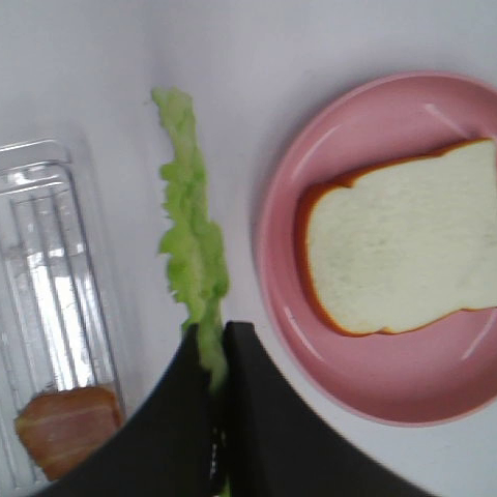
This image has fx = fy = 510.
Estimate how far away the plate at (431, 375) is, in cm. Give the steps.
Real size ≈ 20.5 cm
Edges: (402, 74), (402, 425)
Apparent size = 425 − 74 = 351 px
Distance from the camera = focal length × real size / apparent size = 510 × 20.5 / 351 = 29.8 cm
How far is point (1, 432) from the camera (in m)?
0.29
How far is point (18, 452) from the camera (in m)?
0.29
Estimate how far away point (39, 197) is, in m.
0.29
